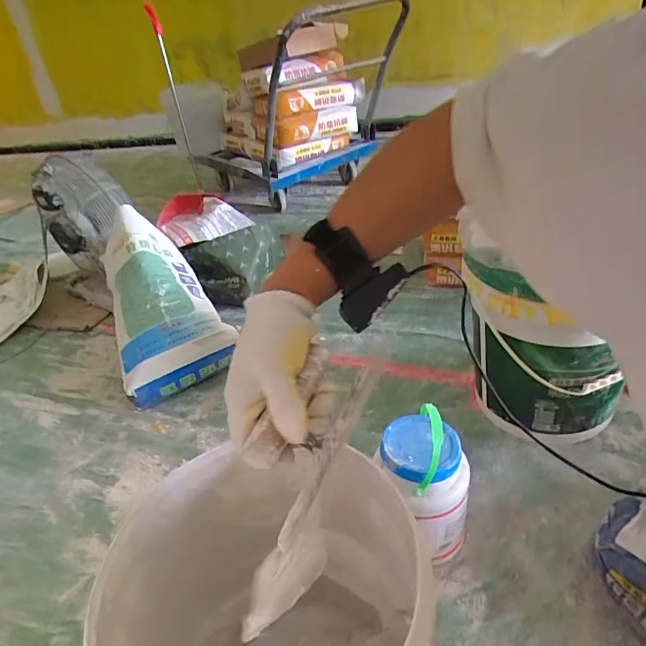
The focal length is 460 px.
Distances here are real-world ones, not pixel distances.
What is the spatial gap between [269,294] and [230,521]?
1.090 feet

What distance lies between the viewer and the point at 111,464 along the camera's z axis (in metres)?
0.965

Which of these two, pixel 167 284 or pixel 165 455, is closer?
pixel 165 455

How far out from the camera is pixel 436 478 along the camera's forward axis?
0.619m

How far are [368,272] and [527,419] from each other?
0.588 metres

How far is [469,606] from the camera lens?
662 mm

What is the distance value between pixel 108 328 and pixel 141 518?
102.3cm

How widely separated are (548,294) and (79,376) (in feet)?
3.888

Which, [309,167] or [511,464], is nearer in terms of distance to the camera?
[511,464]

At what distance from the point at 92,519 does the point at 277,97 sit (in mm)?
1359

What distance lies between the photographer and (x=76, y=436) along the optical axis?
1.041 meters

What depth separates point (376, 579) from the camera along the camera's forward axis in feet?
1.865

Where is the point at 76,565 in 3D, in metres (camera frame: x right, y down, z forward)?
(-0.424, 0.416, 0.791)

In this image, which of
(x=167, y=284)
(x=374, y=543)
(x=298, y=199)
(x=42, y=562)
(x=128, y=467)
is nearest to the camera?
(x=374, y=543)

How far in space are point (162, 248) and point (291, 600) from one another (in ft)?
3.413

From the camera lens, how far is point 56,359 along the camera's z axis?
1285 mm

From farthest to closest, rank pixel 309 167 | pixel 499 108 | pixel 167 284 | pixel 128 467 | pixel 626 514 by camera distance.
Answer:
pixel 309 167
pixel 167 284
pixel 128 467
pixel 626 514
pixel 499 108

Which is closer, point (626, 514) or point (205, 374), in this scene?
point (626, 514)

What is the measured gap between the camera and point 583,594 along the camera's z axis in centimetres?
65.5

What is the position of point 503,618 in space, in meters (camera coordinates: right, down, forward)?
(0.253, 0.414, 0.645)

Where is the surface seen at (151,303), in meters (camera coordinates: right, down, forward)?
(-0.398, -0.045, 1.068)

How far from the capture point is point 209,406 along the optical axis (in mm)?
1092

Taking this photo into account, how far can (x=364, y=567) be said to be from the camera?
1.927 feet
